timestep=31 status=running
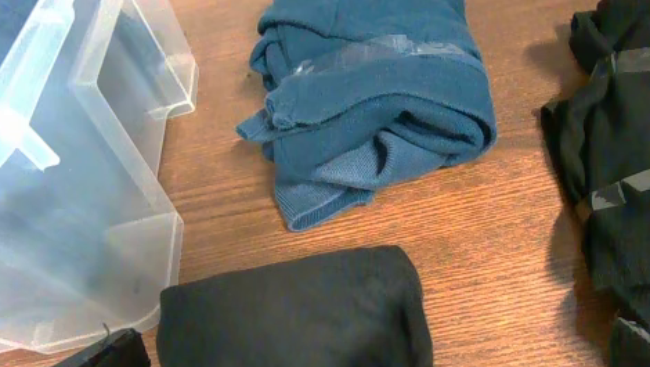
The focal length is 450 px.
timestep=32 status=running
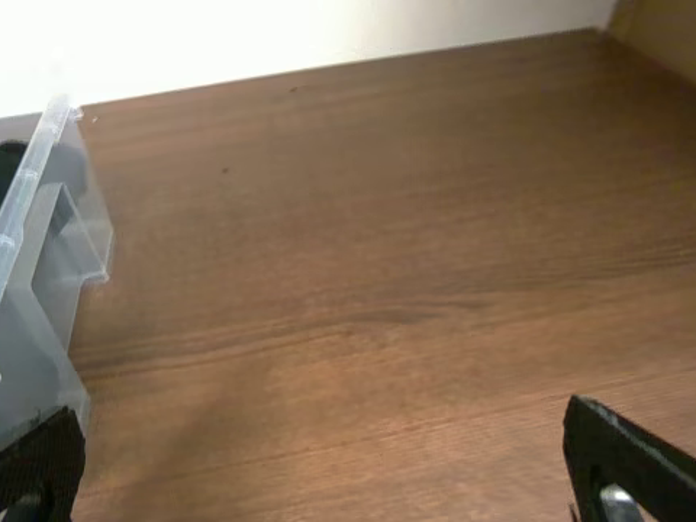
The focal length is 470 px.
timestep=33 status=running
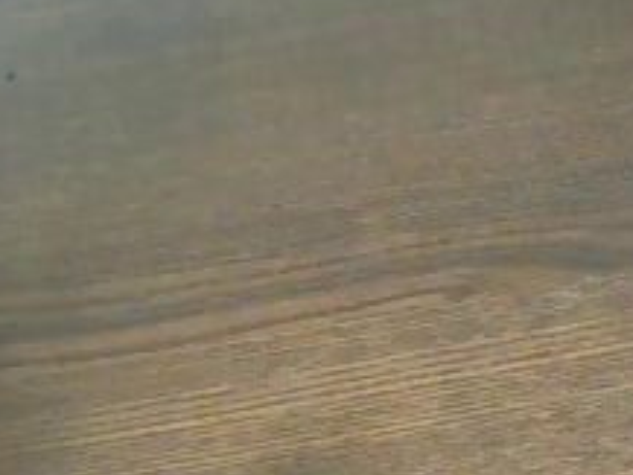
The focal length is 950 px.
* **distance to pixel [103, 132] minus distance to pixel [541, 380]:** 3.2 inches
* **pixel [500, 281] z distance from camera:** 10.8 inches
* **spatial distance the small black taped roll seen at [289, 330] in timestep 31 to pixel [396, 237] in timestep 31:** 3.2 inches
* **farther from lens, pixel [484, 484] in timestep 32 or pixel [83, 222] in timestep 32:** pixel [83, 222] in timestep 32
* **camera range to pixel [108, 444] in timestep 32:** 10.4 inches
